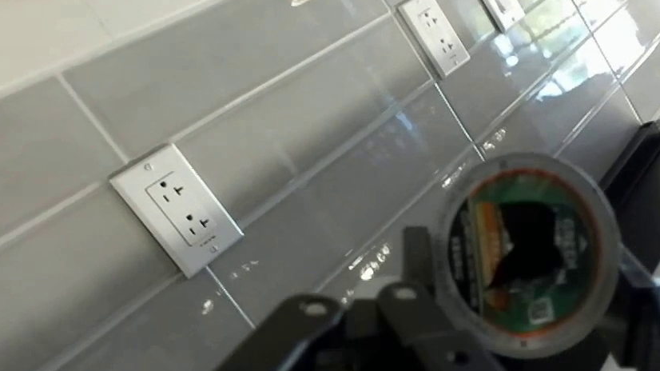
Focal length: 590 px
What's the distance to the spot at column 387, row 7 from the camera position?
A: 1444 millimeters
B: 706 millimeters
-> B
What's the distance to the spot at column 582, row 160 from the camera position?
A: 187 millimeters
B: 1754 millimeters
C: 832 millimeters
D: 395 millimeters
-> C
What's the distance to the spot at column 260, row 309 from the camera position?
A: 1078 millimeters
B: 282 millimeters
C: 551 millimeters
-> C
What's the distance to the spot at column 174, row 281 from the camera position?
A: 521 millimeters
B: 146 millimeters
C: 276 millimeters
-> A
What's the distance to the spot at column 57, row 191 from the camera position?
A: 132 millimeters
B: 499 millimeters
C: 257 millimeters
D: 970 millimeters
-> B
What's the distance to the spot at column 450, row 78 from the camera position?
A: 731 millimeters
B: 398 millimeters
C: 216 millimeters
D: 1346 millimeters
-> A
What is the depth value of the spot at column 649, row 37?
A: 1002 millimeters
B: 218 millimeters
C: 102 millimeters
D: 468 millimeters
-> A
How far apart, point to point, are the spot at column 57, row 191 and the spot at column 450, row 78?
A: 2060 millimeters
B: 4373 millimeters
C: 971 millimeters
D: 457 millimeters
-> D
